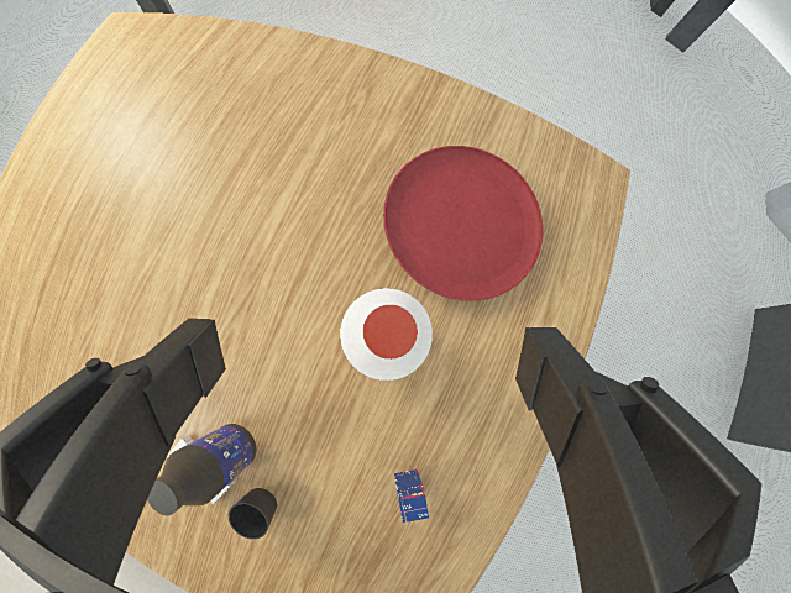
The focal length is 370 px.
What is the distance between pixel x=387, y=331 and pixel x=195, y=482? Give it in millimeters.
210 mm.
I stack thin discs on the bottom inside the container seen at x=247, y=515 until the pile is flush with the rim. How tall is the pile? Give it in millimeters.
50 mm.
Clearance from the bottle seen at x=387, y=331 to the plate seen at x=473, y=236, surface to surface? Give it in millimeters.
36 mm.
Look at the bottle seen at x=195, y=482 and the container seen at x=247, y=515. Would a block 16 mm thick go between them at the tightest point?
Yes.
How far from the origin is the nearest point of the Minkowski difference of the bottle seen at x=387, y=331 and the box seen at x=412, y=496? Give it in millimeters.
123 mm.
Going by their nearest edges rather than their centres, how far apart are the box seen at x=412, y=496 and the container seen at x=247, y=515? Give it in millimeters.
140 mm.
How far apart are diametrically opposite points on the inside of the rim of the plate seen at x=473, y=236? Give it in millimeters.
187 mm.
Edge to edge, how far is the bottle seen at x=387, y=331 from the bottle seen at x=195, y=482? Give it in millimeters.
157 mm.
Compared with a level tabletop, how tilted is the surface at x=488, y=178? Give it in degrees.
1°.
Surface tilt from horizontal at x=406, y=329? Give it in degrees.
0°.
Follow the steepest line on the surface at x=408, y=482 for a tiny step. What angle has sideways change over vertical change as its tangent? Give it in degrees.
0°.
